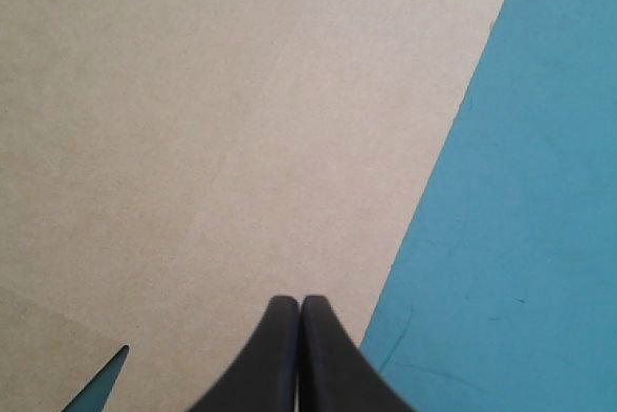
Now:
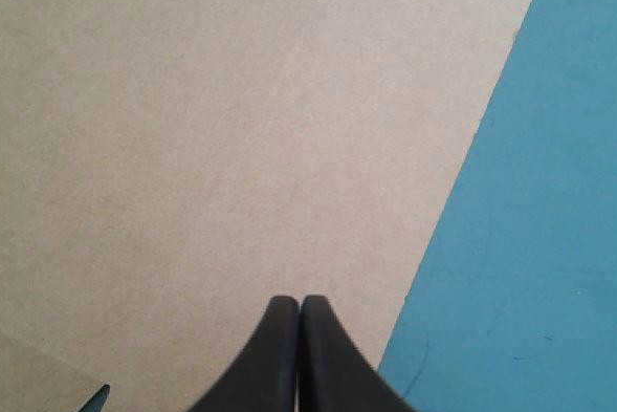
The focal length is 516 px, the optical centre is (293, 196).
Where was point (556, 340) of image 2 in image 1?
[527, 302]
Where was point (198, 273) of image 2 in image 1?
[204, 247]
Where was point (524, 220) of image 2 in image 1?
[498, 195]
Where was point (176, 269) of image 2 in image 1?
[185, 244]
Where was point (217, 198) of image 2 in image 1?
[220, 180]
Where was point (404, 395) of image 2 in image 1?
[391, 353]
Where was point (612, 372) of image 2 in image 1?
[578, 330]
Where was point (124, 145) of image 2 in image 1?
[135, 133]
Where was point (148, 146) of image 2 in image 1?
[156, 133]
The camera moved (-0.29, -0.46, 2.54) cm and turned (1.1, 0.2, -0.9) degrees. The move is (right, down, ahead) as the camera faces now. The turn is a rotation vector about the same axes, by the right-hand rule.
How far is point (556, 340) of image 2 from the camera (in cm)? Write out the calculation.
In image 1: (527, 302)
Lens distortion: small
Without the rotation = (527, 302) rotated by (-1.1, -0.2, 0.9) degrees = (524, 316)
Disparity in x = 524 - 556 = -32 px
Pixels from centre = 524 - 293 = 231 px
Depth = (focal length × move right - pixels from centre × move ahead) / disparity = (516 × (-0.29) - 231 × 2.54) / (-32) = (-149.64 - 586.74) / (-32) = -736.38 / (-32) = 23.0 cm
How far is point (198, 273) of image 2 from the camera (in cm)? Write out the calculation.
In image 1: (204, 247)
Lens distortion: small
Without the rotation = (204, 247) rotated by (-1.1, -0.2, 0.9) degrees = (201, 256)
Disparity in y = 256 - 273 = -17 px
Pixels from centre = 256 - 196 = 60 px
Depth = (focal length × move down - pixels from centre × move ahead) / disparity = (516 × (-0.46) - 60 × 2.54) / (-17) = (-237.36 - 152.4) / (-17) = -389.76 / (-17) = 22.9 cm
